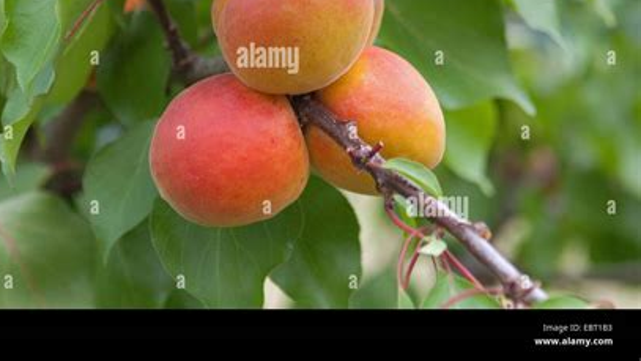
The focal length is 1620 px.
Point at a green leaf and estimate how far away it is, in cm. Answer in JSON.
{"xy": [55, 68], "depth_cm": 53.5}
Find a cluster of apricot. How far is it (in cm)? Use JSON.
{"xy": [251, 106], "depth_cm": 49.0}
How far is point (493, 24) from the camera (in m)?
0.628
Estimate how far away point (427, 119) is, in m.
0.497
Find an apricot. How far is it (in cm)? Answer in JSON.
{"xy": [292, 14], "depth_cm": 47.7}
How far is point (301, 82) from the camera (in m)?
0.487
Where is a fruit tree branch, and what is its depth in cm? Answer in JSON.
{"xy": [424, 199], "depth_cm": 48.1}
